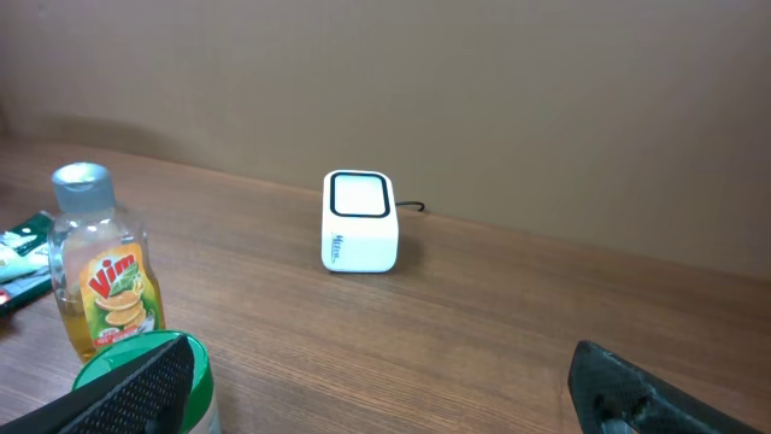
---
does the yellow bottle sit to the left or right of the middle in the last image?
left
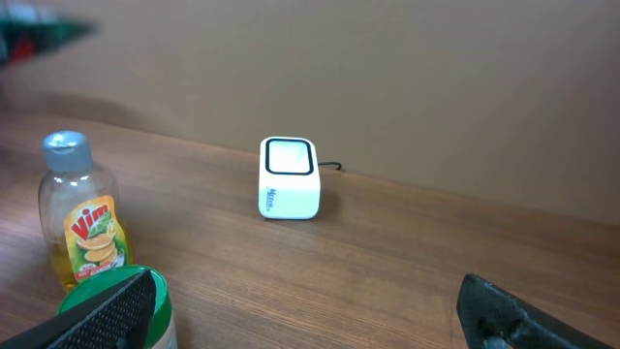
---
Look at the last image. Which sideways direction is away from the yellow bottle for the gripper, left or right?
right
